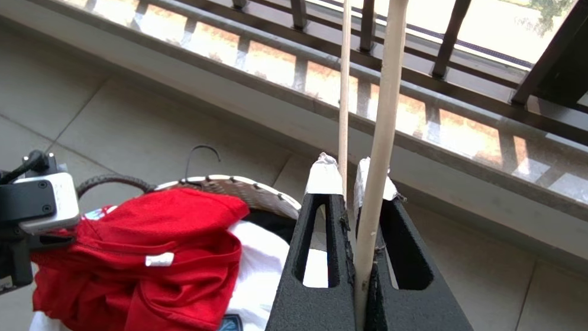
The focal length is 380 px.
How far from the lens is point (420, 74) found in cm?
59.9

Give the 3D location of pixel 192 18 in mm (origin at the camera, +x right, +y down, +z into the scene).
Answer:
(-198, -287, 783)

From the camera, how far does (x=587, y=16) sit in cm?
41.4

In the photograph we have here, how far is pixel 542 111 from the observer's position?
540 millimetres

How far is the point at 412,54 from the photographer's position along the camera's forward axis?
61.3 cm

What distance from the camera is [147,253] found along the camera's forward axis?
0.444 m

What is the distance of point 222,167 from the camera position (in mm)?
947

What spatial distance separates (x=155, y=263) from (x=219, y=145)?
555 millimetres

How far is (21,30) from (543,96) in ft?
4.484

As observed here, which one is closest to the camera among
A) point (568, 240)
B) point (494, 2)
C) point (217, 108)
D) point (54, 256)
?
point (54, 256)

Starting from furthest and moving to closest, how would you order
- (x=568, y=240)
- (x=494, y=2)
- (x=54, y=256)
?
(x=568, y=240), (x=494, y=2), (x=54, y=256)

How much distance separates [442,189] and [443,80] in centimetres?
23.1

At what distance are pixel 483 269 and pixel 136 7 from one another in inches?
34.96

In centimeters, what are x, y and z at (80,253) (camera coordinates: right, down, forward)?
(-22.7, 9.3, 41.9)

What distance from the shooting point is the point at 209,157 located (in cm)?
96.3

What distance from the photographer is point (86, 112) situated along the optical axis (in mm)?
1070

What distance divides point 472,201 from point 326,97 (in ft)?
1.094

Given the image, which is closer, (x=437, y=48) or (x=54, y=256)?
(x=54, y=256)

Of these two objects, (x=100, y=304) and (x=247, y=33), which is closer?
(x=100, y=304)

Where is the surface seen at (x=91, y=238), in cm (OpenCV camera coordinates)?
(-22.2, 8.1, 43.5)

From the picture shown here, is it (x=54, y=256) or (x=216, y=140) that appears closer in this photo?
(x=54, y=256)

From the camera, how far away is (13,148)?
3.469ft

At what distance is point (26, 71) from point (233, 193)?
95.3 cm
